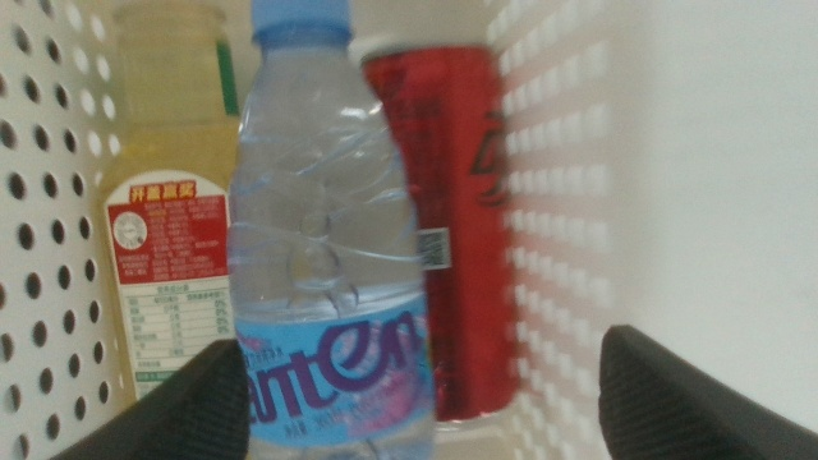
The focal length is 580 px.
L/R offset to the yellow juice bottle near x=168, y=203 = left: 0.099 meters
